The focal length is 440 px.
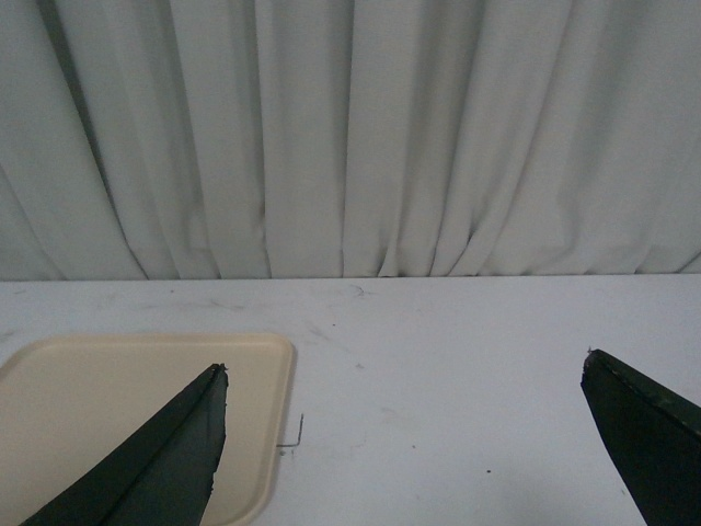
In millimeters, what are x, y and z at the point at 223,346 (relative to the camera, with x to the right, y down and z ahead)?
(-143, 89, 492)

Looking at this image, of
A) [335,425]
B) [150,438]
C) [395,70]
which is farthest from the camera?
[395,70]

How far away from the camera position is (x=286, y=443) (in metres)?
0.383

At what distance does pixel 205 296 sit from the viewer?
1.884ft

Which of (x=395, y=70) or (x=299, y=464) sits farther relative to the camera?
(x=395, y=70)

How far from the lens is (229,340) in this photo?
1.625ft

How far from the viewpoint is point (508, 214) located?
552 mm

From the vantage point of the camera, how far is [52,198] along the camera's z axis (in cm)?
51.0

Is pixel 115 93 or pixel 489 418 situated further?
pixel 115 93

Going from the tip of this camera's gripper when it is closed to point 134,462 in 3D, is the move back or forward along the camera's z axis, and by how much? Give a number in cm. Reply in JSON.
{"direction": "back", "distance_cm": 3.1}

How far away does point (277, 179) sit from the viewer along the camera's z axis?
50.3 cm

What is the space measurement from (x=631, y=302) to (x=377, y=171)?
380mm

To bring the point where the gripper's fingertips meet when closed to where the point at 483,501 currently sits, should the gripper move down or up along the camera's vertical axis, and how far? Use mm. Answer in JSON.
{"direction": "down", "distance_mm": 162}

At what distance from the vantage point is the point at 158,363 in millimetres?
471

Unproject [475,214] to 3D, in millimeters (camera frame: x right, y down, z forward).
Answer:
(157, -68, 546)

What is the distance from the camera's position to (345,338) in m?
0.507

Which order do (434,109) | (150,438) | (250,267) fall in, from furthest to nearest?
(250,267)
(434,109)
(150,438)

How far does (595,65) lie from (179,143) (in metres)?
0.453

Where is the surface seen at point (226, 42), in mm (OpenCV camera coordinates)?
(-120, -218, 416)

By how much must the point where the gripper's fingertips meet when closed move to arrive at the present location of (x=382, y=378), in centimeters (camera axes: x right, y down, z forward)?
(2.5, 9.2, 35.2)

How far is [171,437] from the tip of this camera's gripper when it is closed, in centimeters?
4.7

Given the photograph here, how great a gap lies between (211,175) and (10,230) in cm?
28.3

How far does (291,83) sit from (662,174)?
44.5cm

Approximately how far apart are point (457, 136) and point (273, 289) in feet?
0.991

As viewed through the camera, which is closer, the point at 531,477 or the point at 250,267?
the point at 531,477

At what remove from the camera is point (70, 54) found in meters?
0.434

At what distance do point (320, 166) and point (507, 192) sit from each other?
226mm
